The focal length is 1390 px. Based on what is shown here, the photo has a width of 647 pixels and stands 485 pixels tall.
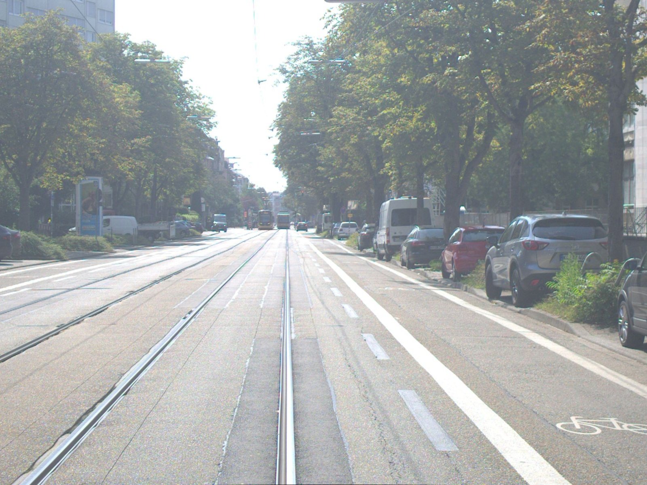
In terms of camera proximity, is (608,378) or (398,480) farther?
(608,378)

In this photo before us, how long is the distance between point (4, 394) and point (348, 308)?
11487 mm

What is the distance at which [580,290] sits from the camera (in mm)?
21571

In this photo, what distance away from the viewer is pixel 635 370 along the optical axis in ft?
48.2

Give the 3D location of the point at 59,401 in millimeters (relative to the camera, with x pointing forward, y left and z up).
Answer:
(11277, 2151, -1290)

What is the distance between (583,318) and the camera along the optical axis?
20.0 m

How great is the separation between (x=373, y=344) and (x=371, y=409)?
5578 millimetres

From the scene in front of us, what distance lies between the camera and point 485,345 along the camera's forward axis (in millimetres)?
16896

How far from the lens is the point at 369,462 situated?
8706 millimetres

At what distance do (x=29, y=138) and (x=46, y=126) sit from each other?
3.35ft

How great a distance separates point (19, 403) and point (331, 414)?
2.58 m

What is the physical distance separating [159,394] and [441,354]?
182 inches

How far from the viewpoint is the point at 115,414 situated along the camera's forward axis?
418 inches

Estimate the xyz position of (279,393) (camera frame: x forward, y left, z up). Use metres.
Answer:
(11.72, 0.37, -1.27)

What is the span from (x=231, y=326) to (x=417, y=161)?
4350cm

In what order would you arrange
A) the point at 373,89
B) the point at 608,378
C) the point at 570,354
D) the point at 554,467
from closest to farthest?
the point at 554,467 → the point at 608,378 → the point at 570,354 → the point at 373,89

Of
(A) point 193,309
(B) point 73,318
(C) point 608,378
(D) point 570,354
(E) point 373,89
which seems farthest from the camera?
(E) point 373,89

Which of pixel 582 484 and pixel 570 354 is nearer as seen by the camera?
pixel 582 484

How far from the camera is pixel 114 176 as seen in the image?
7936 cm

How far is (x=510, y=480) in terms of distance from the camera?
26.8 feet

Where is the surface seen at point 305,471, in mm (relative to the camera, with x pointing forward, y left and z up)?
(8308, 105, -1362)

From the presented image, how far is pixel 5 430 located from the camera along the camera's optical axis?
9.80 m

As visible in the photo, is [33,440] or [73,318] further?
[73,318]
